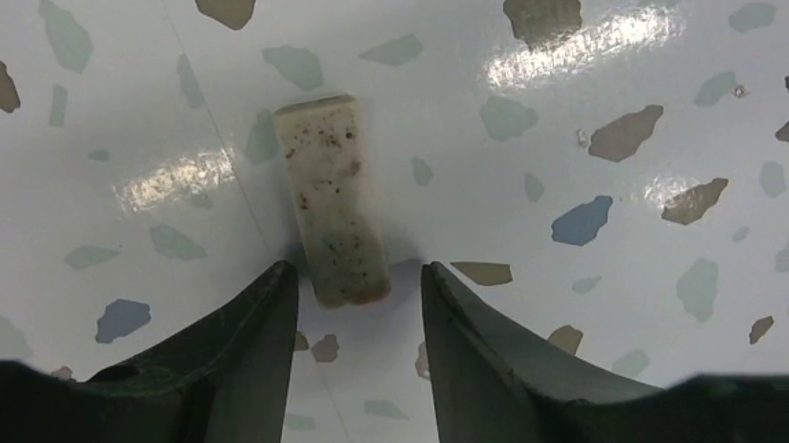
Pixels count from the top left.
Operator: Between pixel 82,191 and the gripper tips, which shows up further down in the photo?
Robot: The gripper tips
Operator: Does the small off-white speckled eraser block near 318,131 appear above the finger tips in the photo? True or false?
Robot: True
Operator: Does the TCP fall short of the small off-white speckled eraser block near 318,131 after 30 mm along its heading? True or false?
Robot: False
